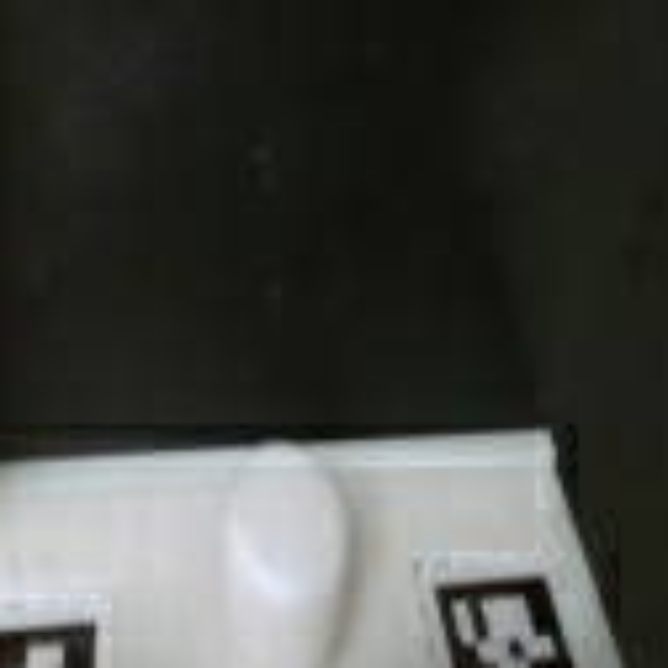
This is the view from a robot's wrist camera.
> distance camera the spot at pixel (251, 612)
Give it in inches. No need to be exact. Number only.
5
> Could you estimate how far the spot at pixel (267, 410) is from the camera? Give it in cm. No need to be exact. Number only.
15
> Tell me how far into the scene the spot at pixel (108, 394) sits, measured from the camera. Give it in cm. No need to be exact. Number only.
14
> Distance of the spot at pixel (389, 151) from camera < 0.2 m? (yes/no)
Yes
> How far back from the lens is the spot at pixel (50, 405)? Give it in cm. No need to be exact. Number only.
14
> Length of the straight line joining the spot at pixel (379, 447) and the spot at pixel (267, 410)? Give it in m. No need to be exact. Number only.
0.02
